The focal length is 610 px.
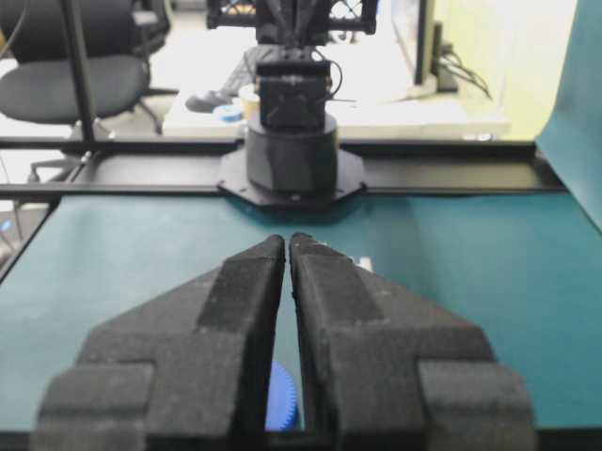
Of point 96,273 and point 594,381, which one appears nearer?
point 594,381

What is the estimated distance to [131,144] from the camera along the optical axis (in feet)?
2.73

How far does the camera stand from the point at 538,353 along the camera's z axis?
494mm

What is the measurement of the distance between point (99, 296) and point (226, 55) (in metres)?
0.90

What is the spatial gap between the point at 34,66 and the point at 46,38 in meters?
0.12

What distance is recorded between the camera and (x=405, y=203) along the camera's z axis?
2.328 ft

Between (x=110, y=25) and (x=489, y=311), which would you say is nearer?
(x=489, y=311)

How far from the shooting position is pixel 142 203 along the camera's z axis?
2.295 ft

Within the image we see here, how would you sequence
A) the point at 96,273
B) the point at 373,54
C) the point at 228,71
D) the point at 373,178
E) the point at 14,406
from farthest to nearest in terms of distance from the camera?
the point at 373,54 > the point at 228,71 > the point at 373,178 > the point at 96,273 > the point at 14,406

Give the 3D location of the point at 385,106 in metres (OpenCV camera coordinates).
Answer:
(0.153, -0.223, 1.064)

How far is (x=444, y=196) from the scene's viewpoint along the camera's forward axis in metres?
0.72

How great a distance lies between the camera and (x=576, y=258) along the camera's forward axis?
615mm

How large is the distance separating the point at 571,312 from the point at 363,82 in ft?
2.42

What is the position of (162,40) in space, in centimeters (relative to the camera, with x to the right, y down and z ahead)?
(-57.7, -82.9, 261.4)

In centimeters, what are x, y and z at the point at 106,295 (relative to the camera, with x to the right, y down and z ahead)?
(-17.1, 5.5, 54.9)

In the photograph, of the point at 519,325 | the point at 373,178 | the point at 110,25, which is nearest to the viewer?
the point at 519,325

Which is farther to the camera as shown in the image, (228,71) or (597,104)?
(228,71)

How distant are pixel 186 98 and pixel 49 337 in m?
0.67

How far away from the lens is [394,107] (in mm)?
1061

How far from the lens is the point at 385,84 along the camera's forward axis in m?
1.16

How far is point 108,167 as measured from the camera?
0.79 meters

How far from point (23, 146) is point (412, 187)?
0.53 m

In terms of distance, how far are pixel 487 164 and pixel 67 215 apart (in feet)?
1.72
